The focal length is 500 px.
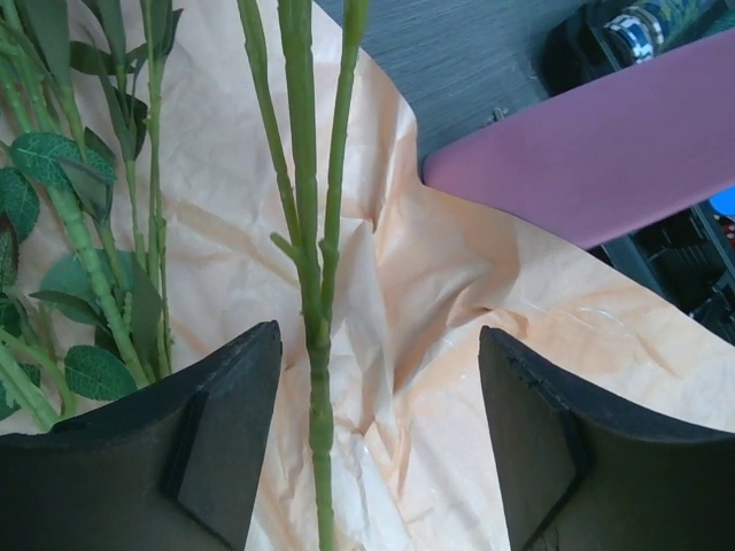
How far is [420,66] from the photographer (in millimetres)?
307

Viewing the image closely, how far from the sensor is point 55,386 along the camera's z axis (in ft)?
0.58

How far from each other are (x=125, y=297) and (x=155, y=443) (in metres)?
0.13

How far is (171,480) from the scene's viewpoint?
0.07 meters

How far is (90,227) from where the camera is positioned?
18.5cm

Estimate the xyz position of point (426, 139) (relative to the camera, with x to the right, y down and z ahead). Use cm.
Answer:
(3.6, -8.2, 29.9)

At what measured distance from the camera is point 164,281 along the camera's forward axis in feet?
0.63

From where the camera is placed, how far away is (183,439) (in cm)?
7.9

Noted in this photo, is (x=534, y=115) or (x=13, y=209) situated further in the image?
(x=534, y=115)

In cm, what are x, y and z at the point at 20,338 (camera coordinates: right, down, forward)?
(-12.0, 2.2, 17.5)

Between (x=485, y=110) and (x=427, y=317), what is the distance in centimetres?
16.0

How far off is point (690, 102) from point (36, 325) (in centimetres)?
26.0

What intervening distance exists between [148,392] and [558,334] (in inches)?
8.88

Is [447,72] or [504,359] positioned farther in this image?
[447,72]

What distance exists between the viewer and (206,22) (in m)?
0.24

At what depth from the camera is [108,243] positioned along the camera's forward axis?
183mm

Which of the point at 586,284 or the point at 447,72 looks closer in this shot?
the point at 586,284
